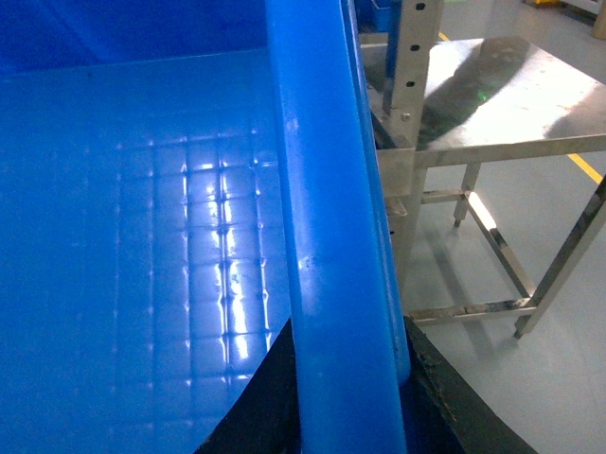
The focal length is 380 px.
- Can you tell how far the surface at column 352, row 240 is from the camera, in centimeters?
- 6.8 centimeters from the camera.
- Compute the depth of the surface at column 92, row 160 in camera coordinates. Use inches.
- It's about 9.7 inches away.
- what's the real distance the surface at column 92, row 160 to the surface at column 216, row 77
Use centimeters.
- Approximately 9.9 centimeters.
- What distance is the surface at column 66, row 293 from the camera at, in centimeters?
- 22.4 centimeters or so.
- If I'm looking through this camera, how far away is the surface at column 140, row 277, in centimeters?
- Around 22.5 centimeters.
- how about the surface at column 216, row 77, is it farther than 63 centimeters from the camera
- No
